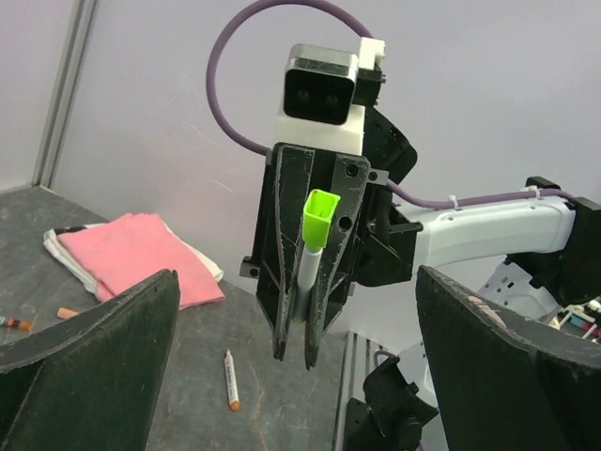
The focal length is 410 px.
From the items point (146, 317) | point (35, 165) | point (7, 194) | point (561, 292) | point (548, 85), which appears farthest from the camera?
point (35, 165)

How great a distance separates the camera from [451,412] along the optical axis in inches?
4.45

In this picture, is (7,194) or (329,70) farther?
(7,194)

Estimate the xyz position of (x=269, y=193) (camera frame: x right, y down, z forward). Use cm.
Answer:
(-1.9, -2.1, 25.8)

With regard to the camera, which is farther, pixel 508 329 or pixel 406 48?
pixel 406 48

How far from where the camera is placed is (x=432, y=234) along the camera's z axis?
37.9 cm

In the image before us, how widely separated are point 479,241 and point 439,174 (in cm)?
36.3

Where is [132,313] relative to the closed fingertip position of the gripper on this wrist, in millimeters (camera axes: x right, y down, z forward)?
(-43, 4, -43)

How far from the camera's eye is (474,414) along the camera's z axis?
0.320 feet

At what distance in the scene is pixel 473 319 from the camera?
0.319 feet

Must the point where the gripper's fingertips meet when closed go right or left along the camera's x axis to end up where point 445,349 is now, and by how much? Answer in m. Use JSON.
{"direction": "right", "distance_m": 0.043}

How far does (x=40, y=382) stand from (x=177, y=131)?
786 millimetres

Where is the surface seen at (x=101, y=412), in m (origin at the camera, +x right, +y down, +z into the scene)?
(-0.044, 0.042, 0.090)

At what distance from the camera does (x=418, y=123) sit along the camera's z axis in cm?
72.1

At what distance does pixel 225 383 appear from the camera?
1.891 ft

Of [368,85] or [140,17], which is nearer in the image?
[368,85]

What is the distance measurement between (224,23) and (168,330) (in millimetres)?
723

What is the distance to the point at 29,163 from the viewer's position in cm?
81.5

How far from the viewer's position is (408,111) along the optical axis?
2.355 feet

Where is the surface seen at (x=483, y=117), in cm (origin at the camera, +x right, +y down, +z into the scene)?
(31.7, -18.6, 70.0)

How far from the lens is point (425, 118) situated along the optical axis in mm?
716

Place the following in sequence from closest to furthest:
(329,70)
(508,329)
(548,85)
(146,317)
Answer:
1. (508,329)
2. (146,317)
3. (329,70)
4. (548,85)

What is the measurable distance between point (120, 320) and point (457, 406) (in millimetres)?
90

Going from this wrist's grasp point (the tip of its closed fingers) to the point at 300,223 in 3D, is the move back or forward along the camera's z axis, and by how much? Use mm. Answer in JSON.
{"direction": "forward", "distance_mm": 87}

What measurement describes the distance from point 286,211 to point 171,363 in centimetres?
42.3

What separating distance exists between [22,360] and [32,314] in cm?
56.4

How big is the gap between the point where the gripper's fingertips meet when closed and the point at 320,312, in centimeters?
6.7
